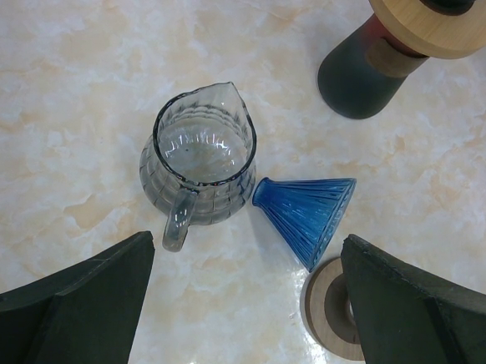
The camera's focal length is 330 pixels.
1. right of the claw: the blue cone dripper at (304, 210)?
yes
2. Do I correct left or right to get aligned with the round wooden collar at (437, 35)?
Going by the photo, right.
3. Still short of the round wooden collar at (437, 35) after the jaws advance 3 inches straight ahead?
yes
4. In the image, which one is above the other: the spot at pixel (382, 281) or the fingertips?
In the image, the fingertips are above the spot at pixel (382, 281).
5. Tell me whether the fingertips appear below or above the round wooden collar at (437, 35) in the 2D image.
In the 2D image, the fingertips are below the round wooden collar at (437, 35).
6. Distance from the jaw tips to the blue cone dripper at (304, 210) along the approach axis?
About 9.4 centimetres, forward only.
